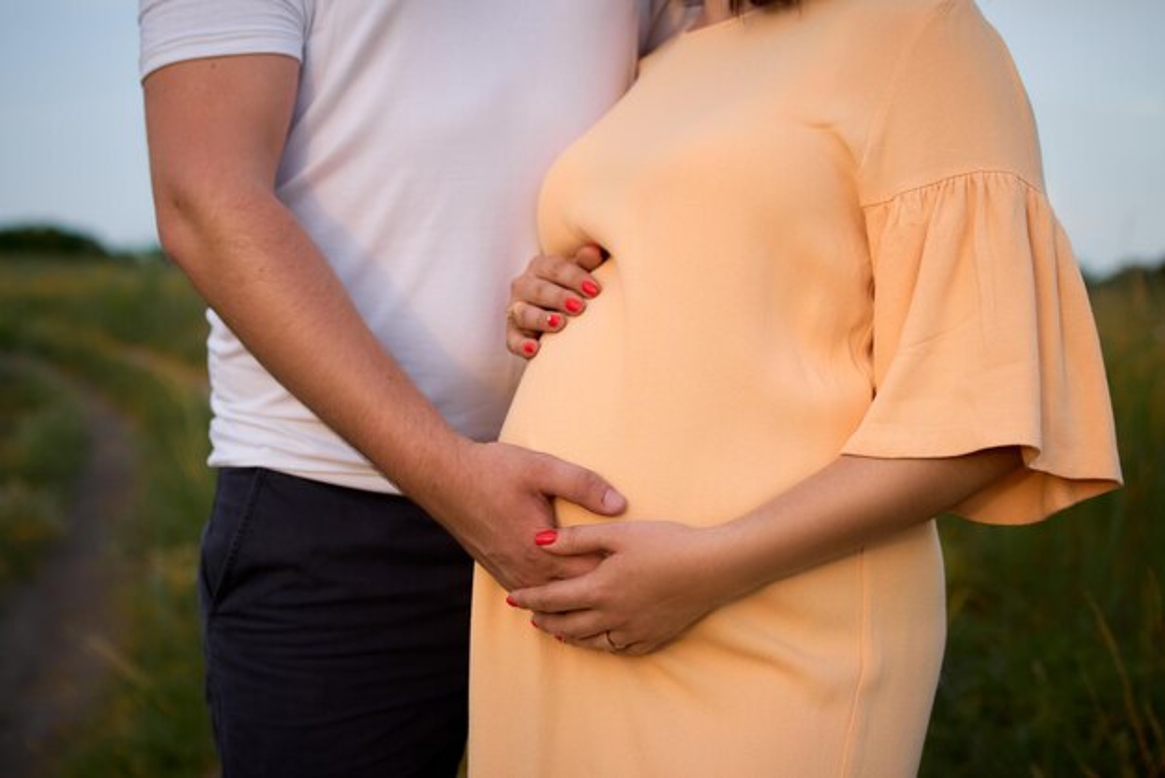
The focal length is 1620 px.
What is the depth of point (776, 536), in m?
1.20
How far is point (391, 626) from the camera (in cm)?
146.1
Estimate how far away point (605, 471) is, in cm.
128.3
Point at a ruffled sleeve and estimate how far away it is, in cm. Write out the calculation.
Position in the image: (987, 345)
Edges: (931, 185), (1043, 516)
Size in pixels = √((1043 − 931)² + (516 − 185)²) = 349 px
True size ≈ 26.0 cm
Depth = focal length × true size ÷ size in pixels = 1620 × 26.0 ÷ 349 = 120.7 cm
